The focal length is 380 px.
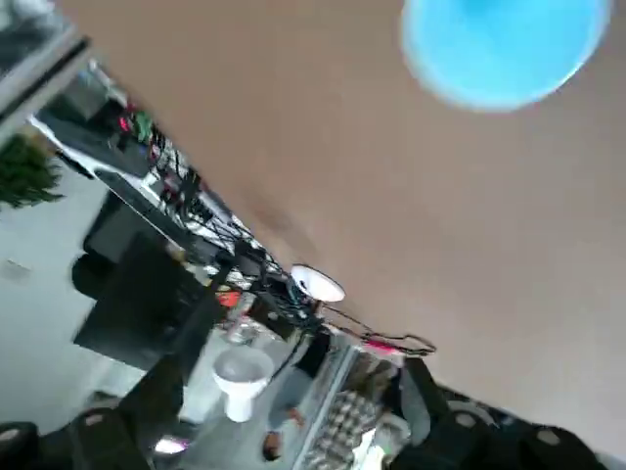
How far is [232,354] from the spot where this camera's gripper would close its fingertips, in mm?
600

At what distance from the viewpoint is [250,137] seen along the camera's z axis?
1.634ft

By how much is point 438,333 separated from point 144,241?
30.64 inches

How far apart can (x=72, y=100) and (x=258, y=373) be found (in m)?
0.550

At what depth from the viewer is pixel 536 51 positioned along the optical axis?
0.199 meters

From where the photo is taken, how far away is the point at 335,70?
33.0 cm

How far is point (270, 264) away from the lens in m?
1.002

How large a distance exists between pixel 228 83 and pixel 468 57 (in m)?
0.283

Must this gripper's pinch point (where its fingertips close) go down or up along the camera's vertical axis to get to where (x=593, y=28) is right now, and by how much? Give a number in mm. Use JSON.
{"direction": "up", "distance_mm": 153}

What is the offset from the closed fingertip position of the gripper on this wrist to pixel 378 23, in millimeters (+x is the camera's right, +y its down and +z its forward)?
(54, -208, 117)

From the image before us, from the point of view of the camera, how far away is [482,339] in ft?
2.280

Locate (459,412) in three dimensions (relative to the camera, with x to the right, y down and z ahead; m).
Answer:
(0.038, 0.045, 0.099)

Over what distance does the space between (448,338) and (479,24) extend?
2.256ft

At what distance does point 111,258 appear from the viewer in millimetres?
2014

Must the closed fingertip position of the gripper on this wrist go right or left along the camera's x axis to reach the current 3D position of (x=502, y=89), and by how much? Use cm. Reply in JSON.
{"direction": "right", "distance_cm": 11.5}

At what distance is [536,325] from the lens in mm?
545

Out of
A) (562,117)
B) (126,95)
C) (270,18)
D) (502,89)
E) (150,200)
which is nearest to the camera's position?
(502,89)

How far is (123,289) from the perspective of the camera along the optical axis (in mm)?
1000

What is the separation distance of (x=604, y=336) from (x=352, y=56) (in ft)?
1.535

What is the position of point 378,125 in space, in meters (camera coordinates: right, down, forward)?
(0.061, -0.110, 0.363)

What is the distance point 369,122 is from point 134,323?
0.956m

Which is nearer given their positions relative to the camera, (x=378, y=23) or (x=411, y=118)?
(x=378, y=23)

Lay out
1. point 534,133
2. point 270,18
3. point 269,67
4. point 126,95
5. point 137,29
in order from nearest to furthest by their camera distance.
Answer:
point 534,133, point 270,18, point 269,67, point 137,29, point 126,95

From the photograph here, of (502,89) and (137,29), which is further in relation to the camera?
(137,29)

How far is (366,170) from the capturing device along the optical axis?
0.433 metres

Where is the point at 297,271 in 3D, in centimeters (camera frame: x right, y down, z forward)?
(-3.9, 7.2, 87.3)

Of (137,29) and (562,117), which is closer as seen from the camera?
(562,117)
